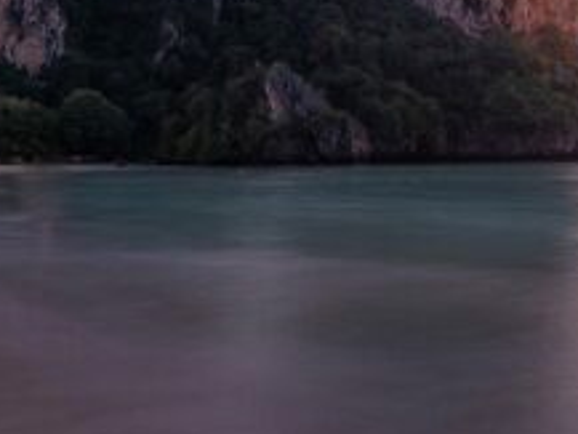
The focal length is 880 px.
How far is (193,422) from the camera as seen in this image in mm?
7972

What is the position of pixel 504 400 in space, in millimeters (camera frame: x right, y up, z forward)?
(2113, -1789, 9046)

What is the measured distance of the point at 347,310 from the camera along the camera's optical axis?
14.6 metres

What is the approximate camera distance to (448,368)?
10.3m

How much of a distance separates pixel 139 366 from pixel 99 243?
16.1 metres

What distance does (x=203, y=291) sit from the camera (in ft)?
54.5

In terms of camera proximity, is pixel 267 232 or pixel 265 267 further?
pixel 267 232

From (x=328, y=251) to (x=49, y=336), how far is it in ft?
44.0

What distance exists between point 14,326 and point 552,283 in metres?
11.0

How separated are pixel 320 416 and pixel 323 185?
218ft

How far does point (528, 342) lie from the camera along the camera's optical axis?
480 inches

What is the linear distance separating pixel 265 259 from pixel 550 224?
643 inches

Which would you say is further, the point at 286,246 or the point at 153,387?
the point at 286,246

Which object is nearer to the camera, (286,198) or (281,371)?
(281,371)

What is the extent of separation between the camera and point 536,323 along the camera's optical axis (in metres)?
13.7

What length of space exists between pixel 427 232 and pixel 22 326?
20.1 m

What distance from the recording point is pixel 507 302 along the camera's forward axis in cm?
1568

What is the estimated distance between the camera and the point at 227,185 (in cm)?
7416

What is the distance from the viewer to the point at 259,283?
17.9 meters

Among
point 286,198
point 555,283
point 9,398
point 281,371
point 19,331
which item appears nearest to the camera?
point 9,398

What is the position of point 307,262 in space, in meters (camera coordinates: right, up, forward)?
(0.43, -1.07, 21.85)

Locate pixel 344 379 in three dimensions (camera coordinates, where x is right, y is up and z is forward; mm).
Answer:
(585, -1722, 9732)

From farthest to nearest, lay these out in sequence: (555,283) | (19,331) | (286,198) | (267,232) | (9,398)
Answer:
(286,198) > (267,232) > (555,283) > (19,331) > (9,398)
